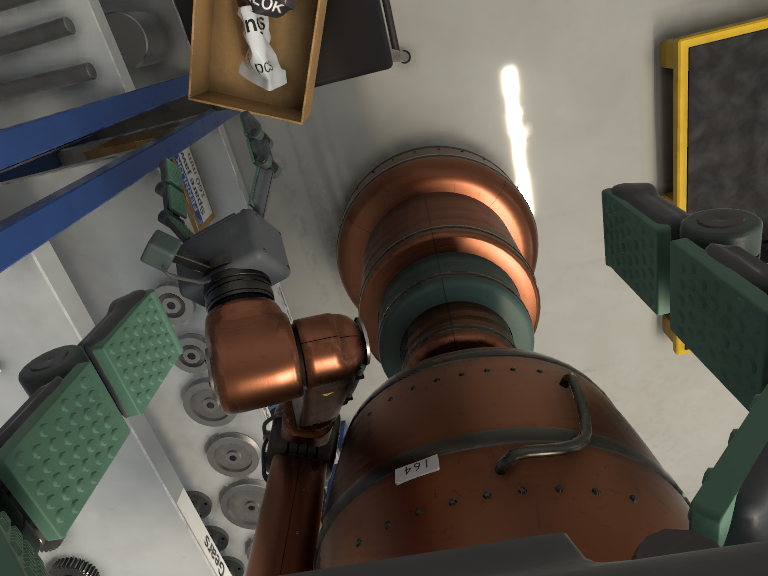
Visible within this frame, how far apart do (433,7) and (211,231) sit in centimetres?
101.8

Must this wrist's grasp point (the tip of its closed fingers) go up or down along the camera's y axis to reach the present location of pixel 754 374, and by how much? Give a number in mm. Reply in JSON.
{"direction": "down", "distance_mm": 20}

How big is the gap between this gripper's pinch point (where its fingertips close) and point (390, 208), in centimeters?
114.9

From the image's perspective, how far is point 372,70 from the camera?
2.700 ft

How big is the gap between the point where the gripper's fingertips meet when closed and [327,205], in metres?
1.367

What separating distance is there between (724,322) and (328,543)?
1.650ft

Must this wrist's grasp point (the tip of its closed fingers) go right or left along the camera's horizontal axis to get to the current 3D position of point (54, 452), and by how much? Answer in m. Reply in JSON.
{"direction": "left", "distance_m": 0.070}

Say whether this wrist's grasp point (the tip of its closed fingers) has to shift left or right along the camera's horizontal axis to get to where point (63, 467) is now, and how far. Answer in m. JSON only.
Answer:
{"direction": "left", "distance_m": 0.069}

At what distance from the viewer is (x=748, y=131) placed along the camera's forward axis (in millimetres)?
1292

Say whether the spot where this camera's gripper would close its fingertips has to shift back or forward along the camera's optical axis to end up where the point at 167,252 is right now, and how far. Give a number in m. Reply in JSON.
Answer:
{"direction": "forward", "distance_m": 0.291}

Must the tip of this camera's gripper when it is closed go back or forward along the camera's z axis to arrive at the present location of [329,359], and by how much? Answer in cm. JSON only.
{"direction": "forward", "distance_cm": 30.6}

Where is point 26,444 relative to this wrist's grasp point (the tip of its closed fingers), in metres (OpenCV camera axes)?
(-0.072, 0.036, -0.058)

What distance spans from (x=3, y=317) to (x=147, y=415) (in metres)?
0.572

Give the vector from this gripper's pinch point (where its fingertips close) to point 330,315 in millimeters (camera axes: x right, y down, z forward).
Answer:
(-47, 29, 329)

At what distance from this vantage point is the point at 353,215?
4.371 feet

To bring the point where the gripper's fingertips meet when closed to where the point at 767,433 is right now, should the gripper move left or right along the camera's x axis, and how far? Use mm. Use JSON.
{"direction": "right", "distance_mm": 52}

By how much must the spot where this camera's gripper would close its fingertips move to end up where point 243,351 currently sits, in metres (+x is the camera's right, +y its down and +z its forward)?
(-0.115, 0.057, 0.285)

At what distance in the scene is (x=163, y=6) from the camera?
43.84 inches

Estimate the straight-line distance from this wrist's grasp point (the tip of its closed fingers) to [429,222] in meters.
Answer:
0.953

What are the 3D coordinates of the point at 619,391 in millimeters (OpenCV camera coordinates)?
(773, 340, 1790)
